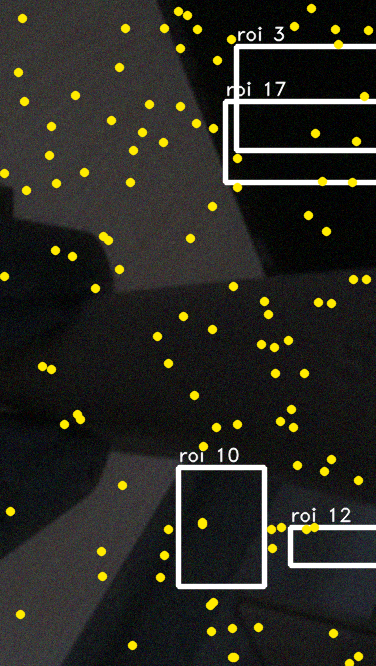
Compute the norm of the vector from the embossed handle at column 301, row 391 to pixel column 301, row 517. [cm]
228.7

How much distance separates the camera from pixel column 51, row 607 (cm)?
51.2

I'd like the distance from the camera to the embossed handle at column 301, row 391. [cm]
7.4

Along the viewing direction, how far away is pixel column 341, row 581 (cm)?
247.9

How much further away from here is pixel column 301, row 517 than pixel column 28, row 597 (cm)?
177.7

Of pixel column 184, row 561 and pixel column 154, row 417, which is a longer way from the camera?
pixel column 184, row 561

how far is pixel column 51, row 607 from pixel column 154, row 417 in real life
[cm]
47.3

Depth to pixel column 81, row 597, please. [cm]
53.7

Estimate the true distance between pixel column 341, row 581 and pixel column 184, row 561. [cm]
83.0

